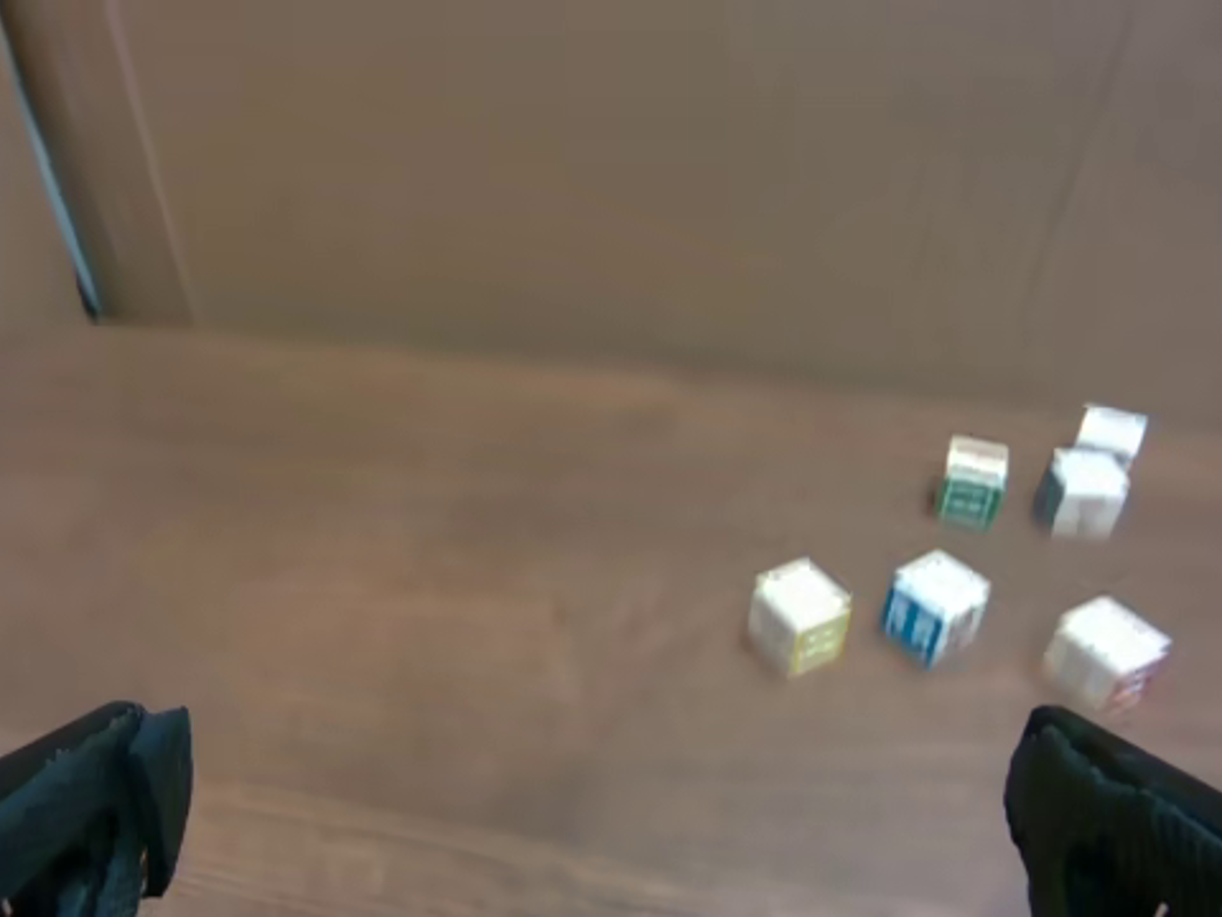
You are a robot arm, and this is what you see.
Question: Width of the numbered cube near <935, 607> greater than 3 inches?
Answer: No.

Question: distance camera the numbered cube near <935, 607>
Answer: Around 14.1 inches.

